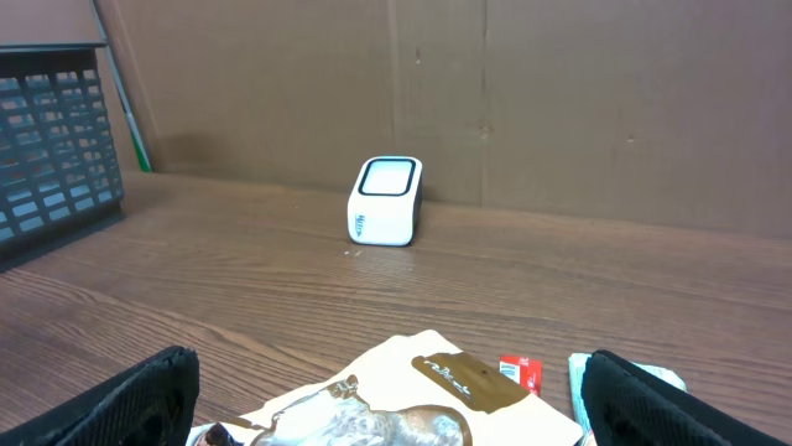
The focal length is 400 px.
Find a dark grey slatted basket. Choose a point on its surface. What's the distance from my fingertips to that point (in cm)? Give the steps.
Where the fingertips would meet: pixel (391, 369), depth ≈ 9.5 cm
Dark grey slatted basket: pixel (62, 186), depth ≈ 58.7 cm
Forward = object depth − fingertip depth = 58.7 − 9.5 = 49.2 cm
Right of the fingertips ≈ -48.7 cm
Down from the fingertips ≈ -8.6 cm
Distance = √(forward² + right² + down²) = √(49.2² + (-48.7)² + (-8.6)²) = 69.8 cm
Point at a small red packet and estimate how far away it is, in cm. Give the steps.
Location: (521, 369)
Edges: (503, 356), (540, 379)
Size in pixels = √((540 − 503)² + (379 − 356)²) = 44 px
Actual size ≈ 3.4 cm
Distance from the camera = focal length × actual size / size in pixels = 400 × 3.4 / 44 = 30.9 cm
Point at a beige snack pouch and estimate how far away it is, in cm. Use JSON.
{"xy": [416, 394], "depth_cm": 28.4}
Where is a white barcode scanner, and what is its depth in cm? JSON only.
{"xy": [384, 208], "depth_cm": 52.6}
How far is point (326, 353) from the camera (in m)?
0.365
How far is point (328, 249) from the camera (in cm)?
54.8
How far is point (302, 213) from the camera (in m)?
0.669
